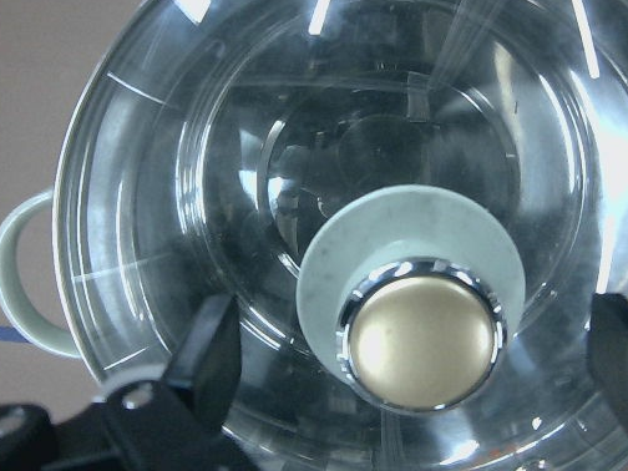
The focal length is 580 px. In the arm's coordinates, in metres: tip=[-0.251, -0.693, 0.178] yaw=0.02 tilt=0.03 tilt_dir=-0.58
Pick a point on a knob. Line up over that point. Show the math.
Knob: pixel (424, 337)
Where the gripper would land: (412, 311)
Gap right in the picture ~ 0.002 m
Gap up in the picture ~ 0.000 m
Picture right, in the arm's axes = (cos(yaw), sin(yaw)) = (cos(0.02), sin(0.02)) = (1.000, 0.020)
Picture up, in the arm's axes = (-sin(yaw), cos(yaw)) = (-0.020, 1.000)
Move = gap right * picture right + gap up * picture up = 0.002 * (1.000, 0.020) + 0.000 * (-0.020, 1.000) = (0.002, 0.000) m
Target = tip + move = (-0.251, -0.693) + (0.002, 0.000) = (-0.249, -0.693) m
Distance to move = sqrt(0.002**2 + 0.000**2) = 0.002 m
Lined up to begin with (within 0.02 m)? 0.002 < 0.02, so yes
